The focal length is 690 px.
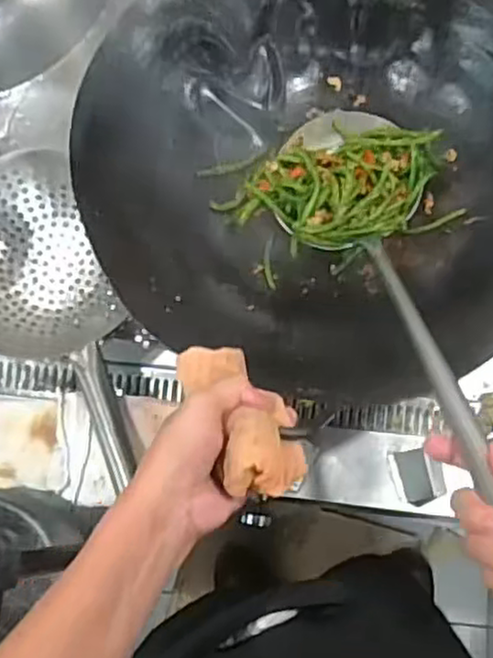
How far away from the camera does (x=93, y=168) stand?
1.974 feet

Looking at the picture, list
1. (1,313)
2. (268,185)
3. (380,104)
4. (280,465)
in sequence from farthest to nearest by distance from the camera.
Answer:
(1,313), (380,104), (268,185), (280,465)

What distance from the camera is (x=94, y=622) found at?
1.328 feet

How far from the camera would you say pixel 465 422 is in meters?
0.452

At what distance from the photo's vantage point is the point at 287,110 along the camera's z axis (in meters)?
0.707

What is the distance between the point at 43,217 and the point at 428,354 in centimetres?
51.3

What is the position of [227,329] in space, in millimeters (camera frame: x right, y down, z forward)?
(-16, 1, 619)

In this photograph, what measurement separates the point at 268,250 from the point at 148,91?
175mm

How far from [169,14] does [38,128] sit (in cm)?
33.1

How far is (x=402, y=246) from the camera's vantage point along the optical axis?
2.190 ft

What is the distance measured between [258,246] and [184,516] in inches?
11.63

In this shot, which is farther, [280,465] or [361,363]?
[361,363]

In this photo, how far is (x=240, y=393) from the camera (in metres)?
0.486

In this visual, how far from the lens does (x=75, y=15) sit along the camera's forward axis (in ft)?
3.031

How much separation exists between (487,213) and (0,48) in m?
0.622

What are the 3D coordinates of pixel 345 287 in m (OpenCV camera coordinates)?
(0.094, -0.039, 0.653)

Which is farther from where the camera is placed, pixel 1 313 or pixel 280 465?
pixel 1 313

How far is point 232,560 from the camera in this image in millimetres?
1468

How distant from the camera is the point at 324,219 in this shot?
65.2 centimetres

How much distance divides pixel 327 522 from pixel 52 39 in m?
1.019

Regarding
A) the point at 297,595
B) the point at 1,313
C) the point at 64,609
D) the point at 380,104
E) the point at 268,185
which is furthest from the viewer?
the point at 1,313

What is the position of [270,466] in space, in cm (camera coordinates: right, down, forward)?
(1.7, 9.2, 45.8)
